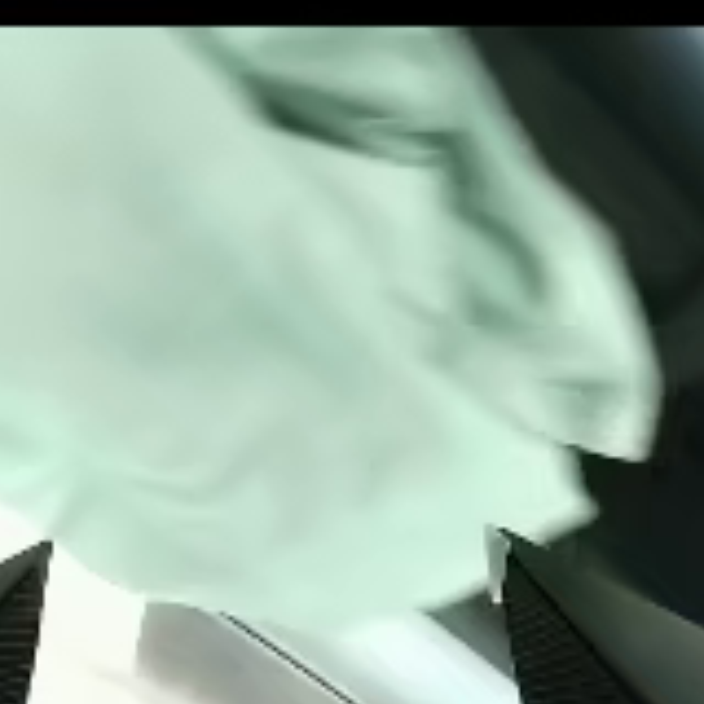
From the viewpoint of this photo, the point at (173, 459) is 28 centimetres away.
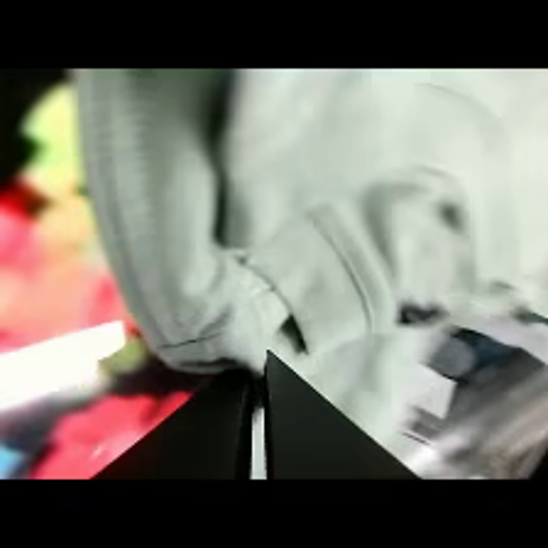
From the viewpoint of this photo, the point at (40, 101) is 11 centimetres away.
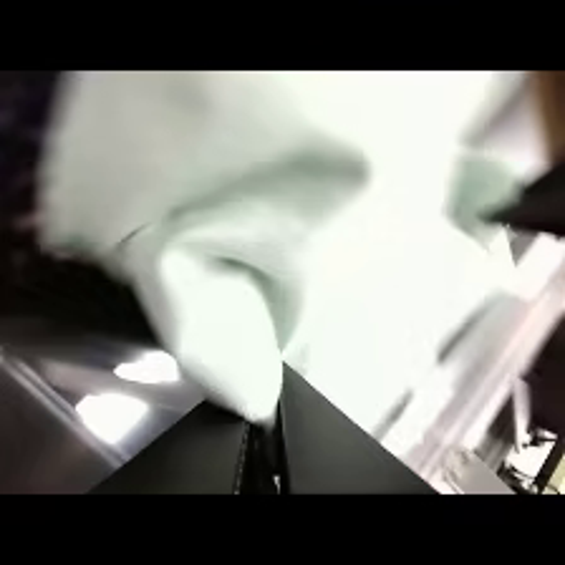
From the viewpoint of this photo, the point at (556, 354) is 58 centimetres away.
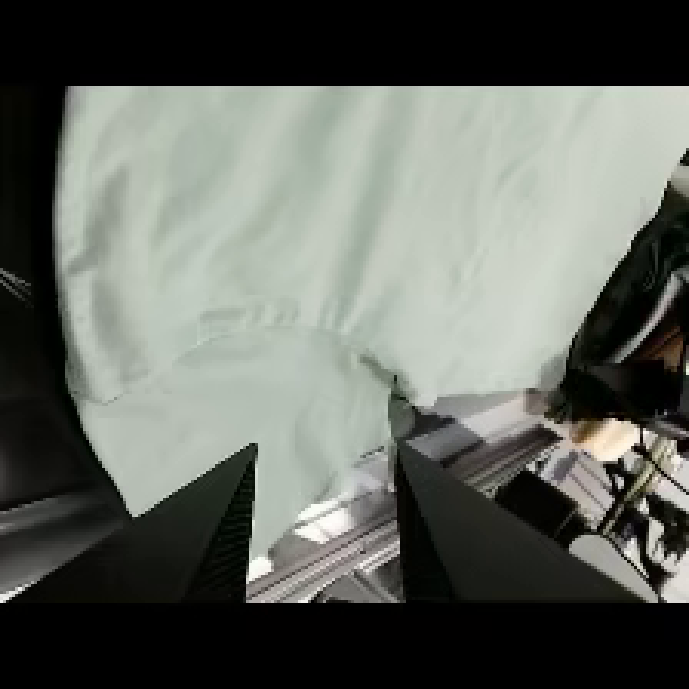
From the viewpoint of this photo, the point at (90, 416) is 26 centimetres away.
